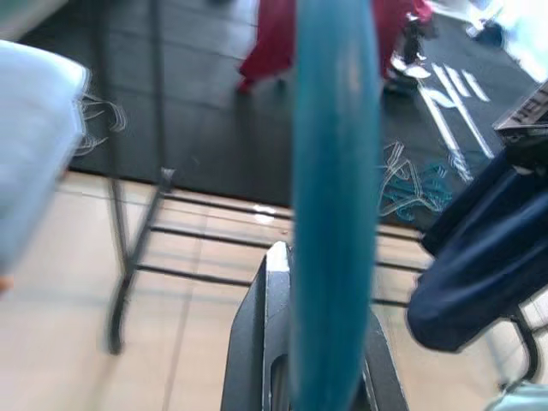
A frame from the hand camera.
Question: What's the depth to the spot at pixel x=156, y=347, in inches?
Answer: 29.8 in

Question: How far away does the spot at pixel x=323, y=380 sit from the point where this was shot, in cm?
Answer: 7.3 cm

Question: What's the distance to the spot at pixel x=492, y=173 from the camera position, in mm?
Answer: 613 mm

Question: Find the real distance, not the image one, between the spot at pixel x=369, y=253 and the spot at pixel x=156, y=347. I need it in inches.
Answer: 31.8 in

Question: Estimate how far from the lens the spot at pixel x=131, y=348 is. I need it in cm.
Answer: 74.4 cm

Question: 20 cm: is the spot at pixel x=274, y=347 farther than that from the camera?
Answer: no

